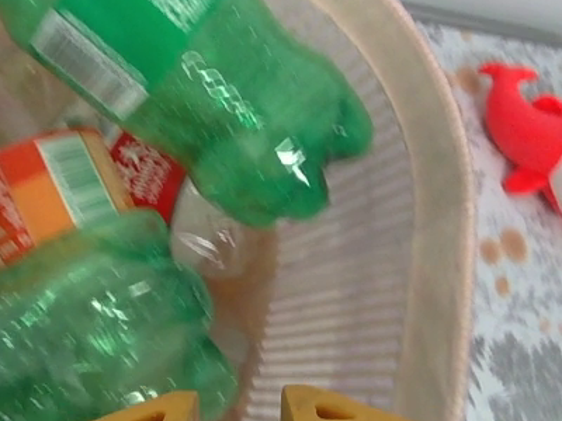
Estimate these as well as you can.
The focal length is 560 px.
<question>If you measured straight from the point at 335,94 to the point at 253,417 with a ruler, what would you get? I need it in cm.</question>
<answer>approximately 11.2 cm</answer>
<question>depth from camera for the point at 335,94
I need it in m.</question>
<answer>approximately 0.181 m</answer>
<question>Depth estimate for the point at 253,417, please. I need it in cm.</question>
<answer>approximately 19.0 cm</answer>
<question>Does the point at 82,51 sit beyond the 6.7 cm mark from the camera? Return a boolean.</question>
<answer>true</answer>
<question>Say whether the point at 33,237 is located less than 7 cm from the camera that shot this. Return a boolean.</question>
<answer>false</answer>
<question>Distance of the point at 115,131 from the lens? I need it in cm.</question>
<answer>approximately 19.7 cm</answer>
